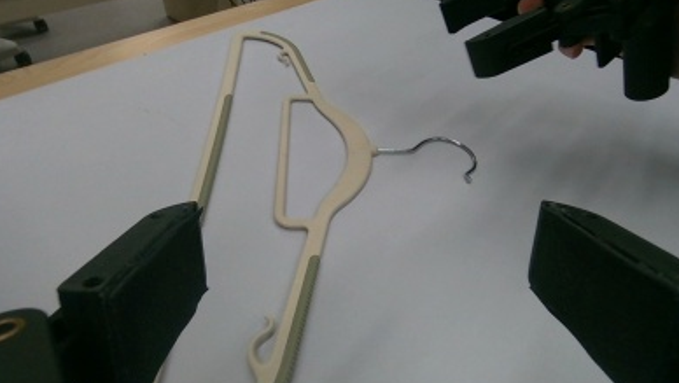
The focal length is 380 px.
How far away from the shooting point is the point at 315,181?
27.2cm

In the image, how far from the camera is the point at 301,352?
0.185 m

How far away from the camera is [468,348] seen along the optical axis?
0.192 m

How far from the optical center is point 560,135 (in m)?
0.333

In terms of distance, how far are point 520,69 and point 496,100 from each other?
8.0 cm

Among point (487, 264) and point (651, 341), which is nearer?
point (651, 341)

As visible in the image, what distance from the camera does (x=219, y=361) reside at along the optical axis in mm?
178

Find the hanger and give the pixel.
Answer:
(307, 250)

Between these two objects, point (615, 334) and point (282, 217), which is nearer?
point (615, 334)

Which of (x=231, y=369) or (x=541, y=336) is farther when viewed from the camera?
(x=541, y=336)

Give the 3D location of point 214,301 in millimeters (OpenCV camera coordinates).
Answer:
(-67, 59, 200)

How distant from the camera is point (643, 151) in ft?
1.061

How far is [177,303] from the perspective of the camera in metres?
0.079

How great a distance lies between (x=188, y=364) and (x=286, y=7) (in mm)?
502

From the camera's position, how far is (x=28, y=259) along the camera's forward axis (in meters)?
0.210

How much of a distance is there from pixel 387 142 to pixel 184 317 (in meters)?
0.248

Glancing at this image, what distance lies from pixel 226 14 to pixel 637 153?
1.636 ft

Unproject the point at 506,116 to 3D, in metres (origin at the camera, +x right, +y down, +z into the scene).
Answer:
(0.151, -0.068, 0.349)
